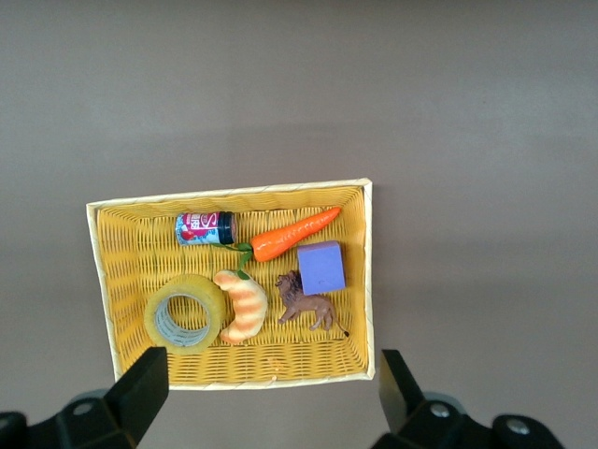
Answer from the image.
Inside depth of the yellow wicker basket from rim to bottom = 63 millimeters
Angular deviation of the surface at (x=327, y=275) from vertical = 88°
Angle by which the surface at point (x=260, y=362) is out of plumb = 29°
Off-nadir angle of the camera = 8°
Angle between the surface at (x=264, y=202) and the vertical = 25°
